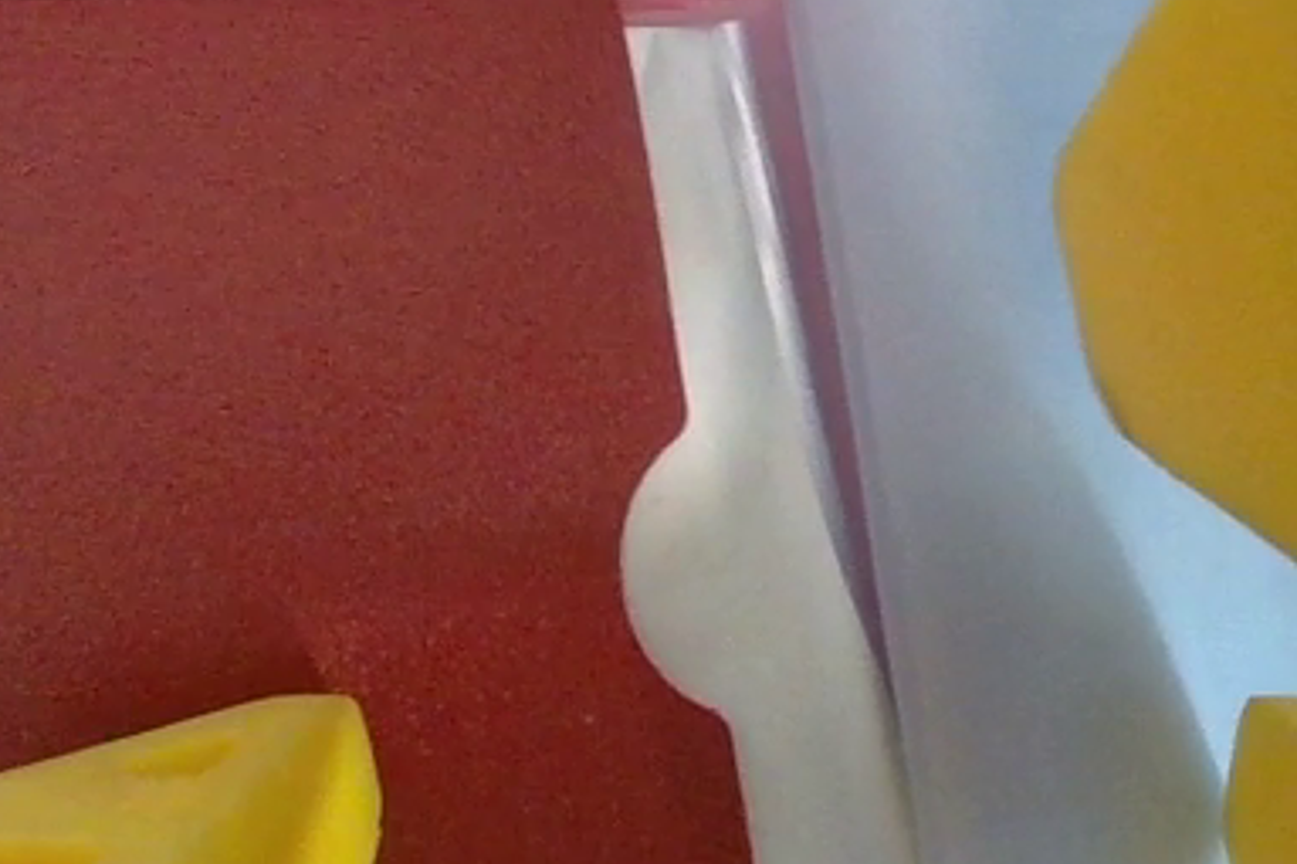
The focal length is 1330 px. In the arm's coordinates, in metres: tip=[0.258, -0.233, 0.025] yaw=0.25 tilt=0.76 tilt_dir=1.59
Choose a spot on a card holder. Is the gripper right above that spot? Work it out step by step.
Card holder: at (255, 374)
Spot straight below the gripper: (776, 766)
Gap right in the picture ≈ -0.039 m
Gap up in the picture ≈ 0.028 m
Picture right, in the arm's axes = (cos(yaw), sin(yaw)) = (cos(0.25), sin(0.25)) = (0.969, 0.247)
Picture up, in the arm's axes = (-sin(yaw), cos(yaw)) = (-0.247, 0.969)
Move = gap right × picture right + gap up × picture up = -0.039 × (0.969, 0.247) + 0.028 × (-0.247, 0.969) = (-0.045, 0.017) m
Goal = tip + move = (0.258, -0.233) + (-0.045, 0.017) = (0.213, -0.216) m
Distance to move = √((-0.045)² + 0.017²) = 0.048 m
Lined up (within 0.02 m)? 0.048 ≥ 0.02, so no
